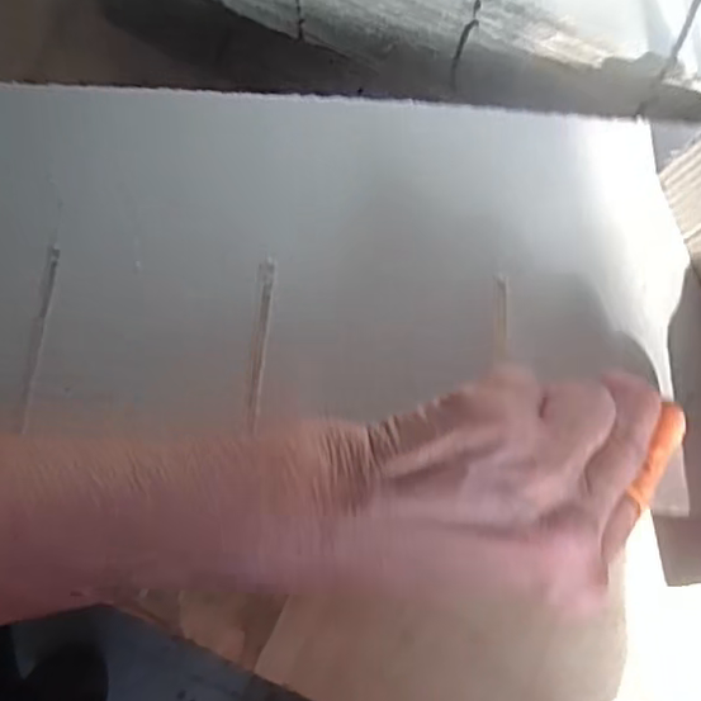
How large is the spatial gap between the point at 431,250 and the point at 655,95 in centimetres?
15.2

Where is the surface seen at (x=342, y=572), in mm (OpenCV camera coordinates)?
(-3, 74, 242)

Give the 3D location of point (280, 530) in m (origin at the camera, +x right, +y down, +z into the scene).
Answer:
(-0.023, 0.059, 0.239)

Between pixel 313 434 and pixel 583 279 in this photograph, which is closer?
pixel 313 434

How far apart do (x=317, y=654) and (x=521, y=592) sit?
186mm

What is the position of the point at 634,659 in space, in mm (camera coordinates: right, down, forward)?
(151, 165, 396)

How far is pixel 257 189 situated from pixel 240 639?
0.23 metres

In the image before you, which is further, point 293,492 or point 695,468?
point 695,468

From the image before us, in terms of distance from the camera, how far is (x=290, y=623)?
0.39 m

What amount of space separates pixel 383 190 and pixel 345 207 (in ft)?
0.06

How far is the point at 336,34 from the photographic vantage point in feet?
1.37

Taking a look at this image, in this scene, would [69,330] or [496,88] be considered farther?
[496,88]

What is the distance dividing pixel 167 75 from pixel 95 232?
21.2 centimetres

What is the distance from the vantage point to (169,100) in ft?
1.11

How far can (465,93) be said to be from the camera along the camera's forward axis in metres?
0.41

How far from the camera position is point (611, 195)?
1.077ft

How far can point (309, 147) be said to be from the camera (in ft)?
1.08

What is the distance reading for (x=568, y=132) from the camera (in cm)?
33.6

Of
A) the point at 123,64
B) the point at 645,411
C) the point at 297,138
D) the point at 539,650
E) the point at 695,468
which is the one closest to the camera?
the point at 645,411

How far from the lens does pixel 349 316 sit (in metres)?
0.30

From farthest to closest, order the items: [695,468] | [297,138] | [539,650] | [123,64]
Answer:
1. [123,64]
2. [539,650]
3. [297,138]
4. [695,468]

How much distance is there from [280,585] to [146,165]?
19.8 centimetres

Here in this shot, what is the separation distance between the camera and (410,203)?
323 mm
